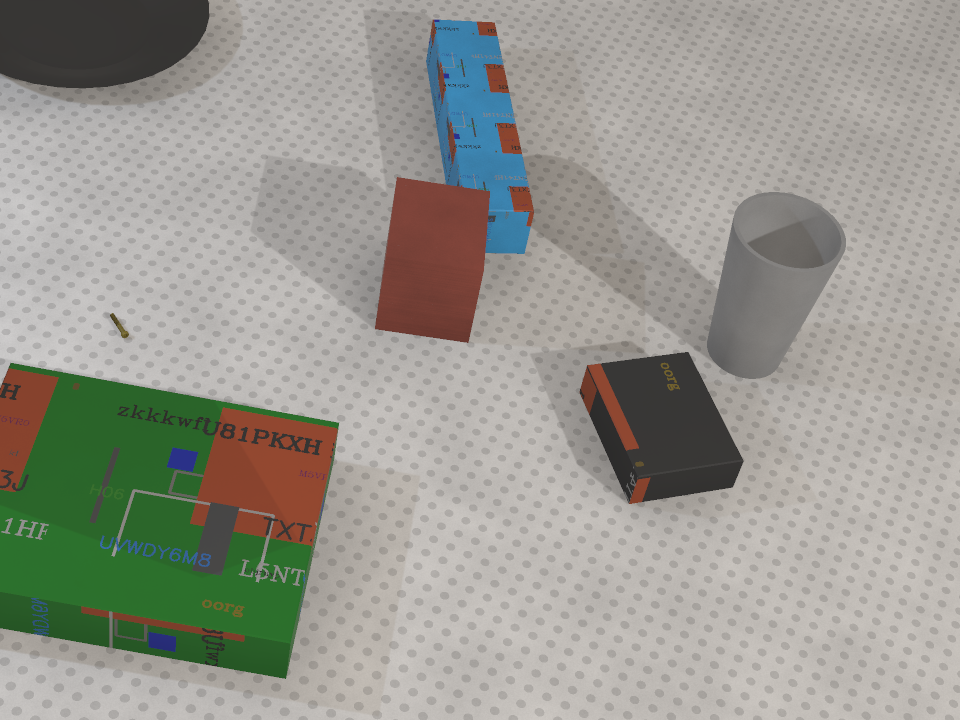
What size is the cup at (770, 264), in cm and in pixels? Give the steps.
Physical size ≈ 12.0 cm
Edge pixels: (714, 361), (808, 200)
Size in the image = sqrt((808 - 714)^2 + (361 - 200)^2) = 186 px
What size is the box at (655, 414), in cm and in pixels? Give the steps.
Physical size ≈ 9.4 cm
Edge pixels: (631, 359), (690, 493)
Size in the image = sqrt((690 - 631)^2 + (493 - 359)^2) = 146 px
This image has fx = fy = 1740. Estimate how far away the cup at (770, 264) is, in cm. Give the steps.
Depth = focal length * physical size / size in the image = 1740 * 12.0 / 186 = 112.3 cm
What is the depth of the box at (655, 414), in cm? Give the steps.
Depth = focal length * physical size / size in the image = 1740 * 9.4 / 146 = 112.0 cm
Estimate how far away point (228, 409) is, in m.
0.99
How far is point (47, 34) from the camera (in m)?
1.24
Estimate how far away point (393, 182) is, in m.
1.20
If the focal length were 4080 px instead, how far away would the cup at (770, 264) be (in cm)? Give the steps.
Depth = focal length * physical size / size in the image = 4080 * 12.0 / 186 = 263.2 cm
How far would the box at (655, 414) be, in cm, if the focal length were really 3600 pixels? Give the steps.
Depth = focal length * physical size / size in the image = 3600 * 9.4 / 146 = 231.8 cm
